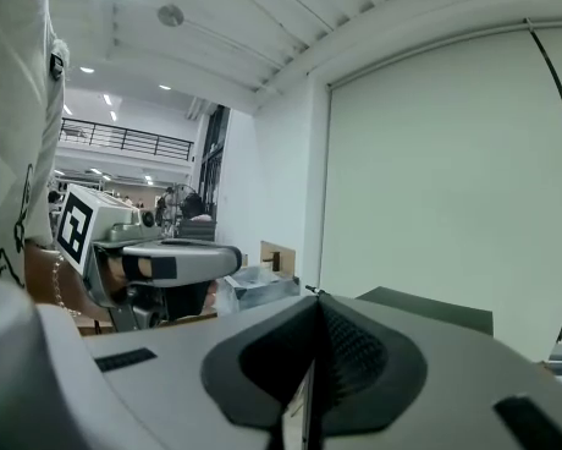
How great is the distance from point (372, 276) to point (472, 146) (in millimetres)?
1089

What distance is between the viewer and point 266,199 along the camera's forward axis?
2.002 meters

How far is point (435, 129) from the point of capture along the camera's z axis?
799 mm

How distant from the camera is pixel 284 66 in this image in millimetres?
1635

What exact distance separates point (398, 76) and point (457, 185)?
92.3cm

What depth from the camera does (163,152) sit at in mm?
6321

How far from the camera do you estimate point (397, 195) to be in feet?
3.465

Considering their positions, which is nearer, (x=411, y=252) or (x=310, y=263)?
(x=411, y=252)

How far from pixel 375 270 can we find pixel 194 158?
675.6 centimetres

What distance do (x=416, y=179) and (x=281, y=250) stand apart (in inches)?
50.61

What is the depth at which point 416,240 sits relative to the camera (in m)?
0.969

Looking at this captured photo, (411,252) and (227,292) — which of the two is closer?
(411,252)

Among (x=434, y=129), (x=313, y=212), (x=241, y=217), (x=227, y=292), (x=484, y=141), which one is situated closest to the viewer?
(x=484, y=141)

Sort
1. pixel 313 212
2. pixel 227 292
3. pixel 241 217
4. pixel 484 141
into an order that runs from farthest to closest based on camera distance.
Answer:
pixel 241 217, pixel 313 212, pixel 227 292, pixel 484 141

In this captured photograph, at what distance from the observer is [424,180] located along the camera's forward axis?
900 millimetres

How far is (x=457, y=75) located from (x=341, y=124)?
979mm

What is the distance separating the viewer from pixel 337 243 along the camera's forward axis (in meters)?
1.496

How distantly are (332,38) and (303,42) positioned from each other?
313 millimetres

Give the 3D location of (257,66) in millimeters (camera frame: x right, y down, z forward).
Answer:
(-339, -1744, 1676)

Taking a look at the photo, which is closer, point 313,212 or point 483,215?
point 483,215

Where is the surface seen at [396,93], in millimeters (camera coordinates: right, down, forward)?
(804, -951, 975)

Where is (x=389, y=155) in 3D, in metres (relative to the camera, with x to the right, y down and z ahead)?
(0.740, -0.476, 1.086)

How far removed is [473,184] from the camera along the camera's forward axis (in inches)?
26.06
